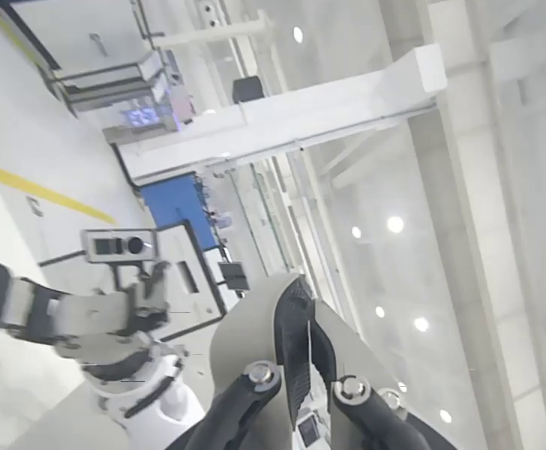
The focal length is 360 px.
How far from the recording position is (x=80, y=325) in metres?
0.290

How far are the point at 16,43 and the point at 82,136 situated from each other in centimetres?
75.8

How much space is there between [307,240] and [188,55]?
2.982 m

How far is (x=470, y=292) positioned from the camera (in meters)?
3.430

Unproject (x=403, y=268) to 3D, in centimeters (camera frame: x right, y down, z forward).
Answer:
(168.1, 54.3, 417.6)

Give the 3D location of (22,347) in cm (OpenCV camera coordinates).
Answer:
(-31.3, 15.4, 43.1)

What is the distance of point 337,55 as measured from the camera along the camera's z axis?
452.7 cm

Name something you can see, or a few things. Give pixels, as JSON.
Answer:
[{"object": "thin strip", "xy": [309, 351]}]

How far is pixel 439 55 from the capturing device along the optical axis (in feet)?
10.560

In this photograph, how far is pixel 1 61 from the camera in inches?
97.20

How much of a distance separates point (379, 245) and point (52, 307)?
4.600m

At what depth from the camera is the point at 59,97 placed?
11.013 feet

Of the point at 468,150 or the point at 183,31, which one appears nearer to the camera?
the point at 468,150

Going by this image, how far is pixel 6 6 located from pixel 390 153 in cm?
344.2

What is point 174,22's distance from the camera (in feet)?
16.537

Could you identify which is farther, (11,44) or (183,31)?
(183,31)

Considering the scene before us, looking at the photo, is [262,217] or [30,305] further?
[262,217]

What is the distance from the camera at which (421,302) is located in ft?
13.112
